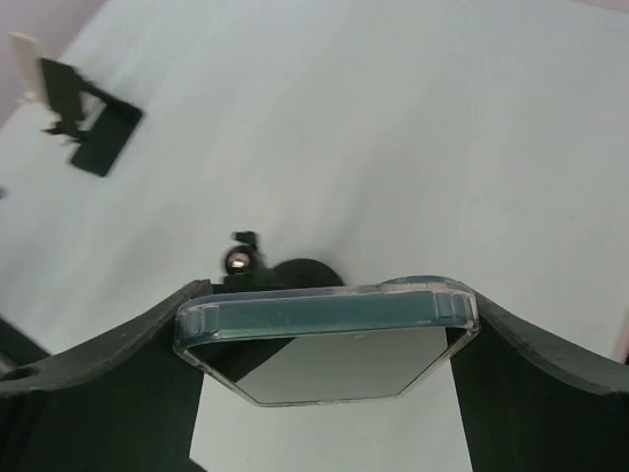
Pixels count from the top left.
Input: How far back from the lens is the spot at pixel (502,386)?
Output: 9.3 cm.
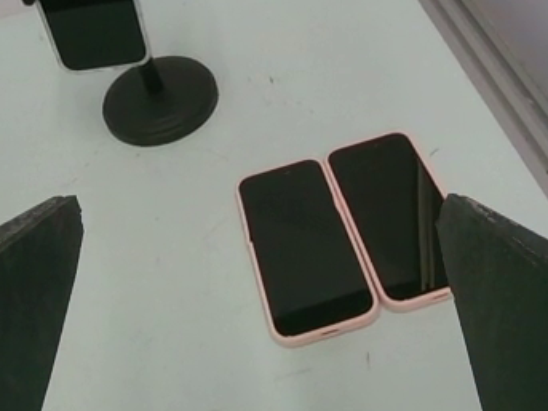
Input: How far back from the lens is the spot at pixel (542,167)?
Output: 52.0 cm.
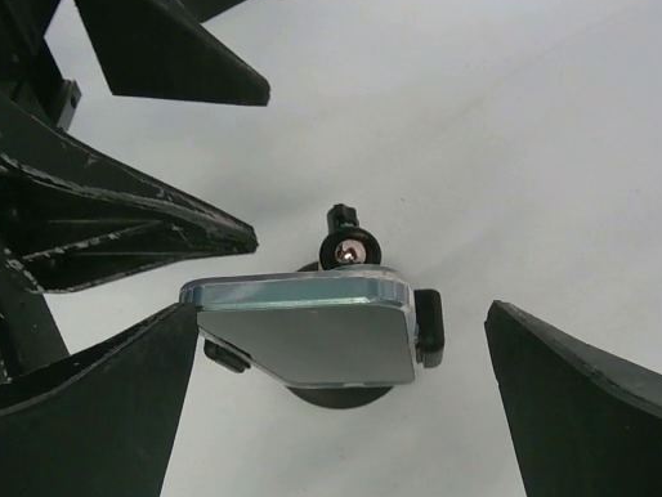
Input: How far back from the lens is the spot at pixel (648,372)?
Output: 8.8 cm.
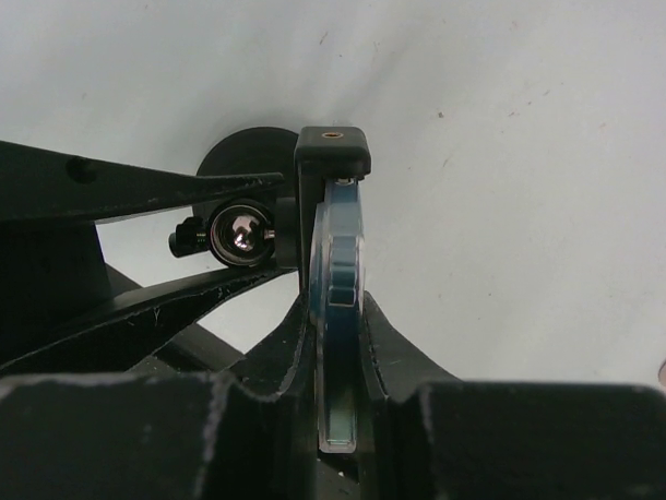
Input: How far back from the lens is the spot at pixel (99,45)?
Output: 30.5 cm.
